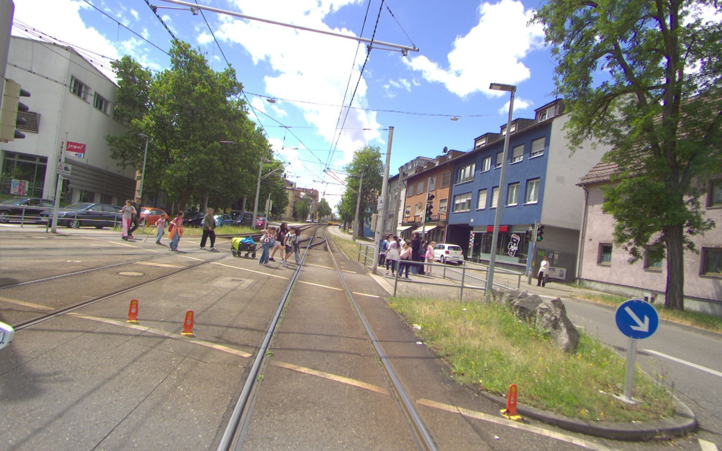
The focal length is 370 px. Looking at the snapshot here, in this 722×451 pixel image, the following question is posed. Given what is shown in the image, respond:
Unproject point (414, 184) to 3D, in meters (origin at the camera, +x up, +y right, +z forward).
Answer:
(6.73, 7.00, 50.56)

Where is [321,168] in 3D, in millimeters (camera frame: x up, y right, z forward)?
(5658, -3611, 32478)

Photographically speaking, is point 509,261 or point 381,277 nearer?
point 381,277

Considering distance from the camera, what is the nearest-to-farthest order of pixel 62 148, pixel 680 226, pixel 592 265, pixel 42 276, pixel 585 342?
pixel 585 342 → pixel 42 276 → pixel 680 226 → pixel 592 265 → pixel 62 148

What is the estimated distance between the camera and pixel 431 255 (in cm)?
1567

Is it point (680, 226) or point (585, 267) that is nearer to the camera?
point (680, 226)

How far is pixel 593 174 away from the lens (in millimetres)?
20294

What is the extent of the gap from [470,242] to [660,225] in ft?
70.1

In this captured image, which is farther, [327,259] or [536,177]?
[536,177]

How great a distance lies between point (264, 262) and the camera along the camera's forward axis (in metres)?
12.3

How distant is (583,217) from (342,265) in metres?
18.0

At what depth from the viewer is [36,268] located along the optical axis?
7669mm

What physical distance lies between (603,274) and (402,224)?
35.0 metres

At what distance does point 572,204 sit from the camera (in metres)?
24.6

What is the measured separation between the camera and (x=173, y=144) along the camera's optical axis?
127 ft

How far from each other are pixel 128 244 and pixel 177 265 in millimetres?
5211

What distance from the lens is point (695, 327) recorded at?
10.5m

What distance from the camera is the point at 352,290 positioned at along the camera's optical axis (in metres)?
9.84

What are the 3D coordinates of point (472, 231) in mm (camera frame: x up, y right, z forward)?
(353, 9787, 33106)

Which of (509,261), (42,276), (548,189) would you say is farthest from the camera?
(509,261)

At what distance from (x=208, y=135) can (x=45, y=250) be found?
2941 cm

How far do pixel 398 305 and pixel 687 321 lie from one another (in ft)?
31.0

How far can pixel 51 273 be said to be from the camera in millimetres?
7421
